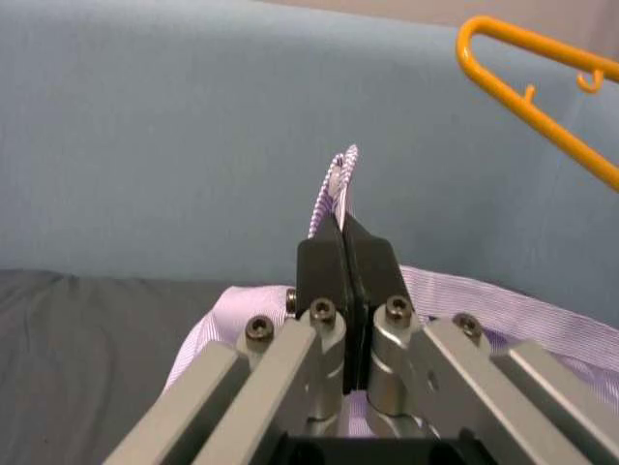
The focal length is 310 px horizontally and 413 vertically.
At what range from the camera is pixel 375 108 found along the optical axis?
1.813 feet

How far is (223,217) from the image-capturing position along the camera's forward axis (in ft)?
1.946

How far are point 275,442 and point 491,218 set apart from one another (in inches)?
28.88

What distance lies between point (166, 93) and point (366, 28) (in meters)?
0.335

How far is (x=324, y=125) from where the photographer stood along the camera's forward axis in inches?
21.78

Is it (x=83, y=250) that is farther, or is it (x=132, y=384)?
(x=83, y=250)

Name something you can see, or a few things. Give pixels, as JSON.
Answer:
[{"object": "orange plastic clothes hanger", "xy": [503, 87]}]

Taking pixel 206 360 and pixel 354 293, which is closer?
pixel 206 360

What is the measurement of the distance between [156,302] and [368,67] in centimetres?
46.3

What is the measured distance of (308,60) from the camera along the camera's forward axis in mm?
512

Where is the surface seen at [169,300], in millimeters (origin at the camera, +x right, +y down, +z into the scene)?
(-233, 85, 531)

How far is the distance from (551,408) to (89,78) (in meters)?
0.600

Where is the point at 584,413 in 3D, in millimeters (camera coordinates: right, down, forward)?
(55, 26, 61)

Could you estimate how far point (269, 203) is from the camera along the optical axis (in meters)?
0.594

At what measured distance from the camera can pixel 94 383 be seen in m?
0.399

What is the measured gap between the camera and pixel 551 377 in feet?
0.223

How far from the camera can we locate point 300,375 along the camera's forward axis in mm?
74
